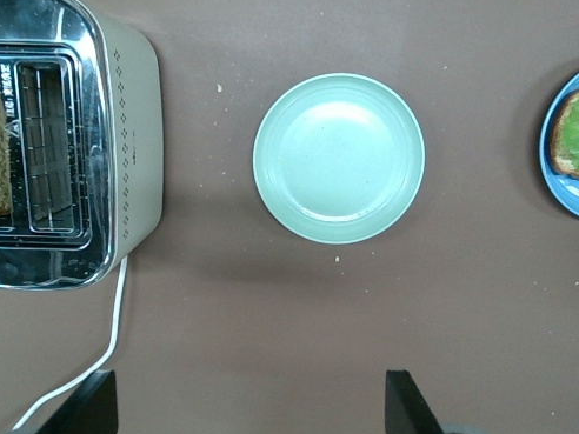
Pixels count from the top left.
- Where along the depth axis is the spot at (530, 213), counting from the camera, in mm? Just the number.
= 571
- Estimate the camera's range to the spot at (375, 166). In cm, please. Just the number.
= 54.8
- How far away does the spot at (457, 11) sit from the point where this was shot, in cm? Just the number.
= 51.4
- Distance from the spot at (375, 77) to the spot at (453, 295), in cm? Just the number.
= 29.6
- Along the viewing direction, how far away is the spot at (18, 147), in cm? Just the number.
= 36.2
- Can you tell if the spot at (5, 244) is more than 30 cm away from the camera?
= Yes
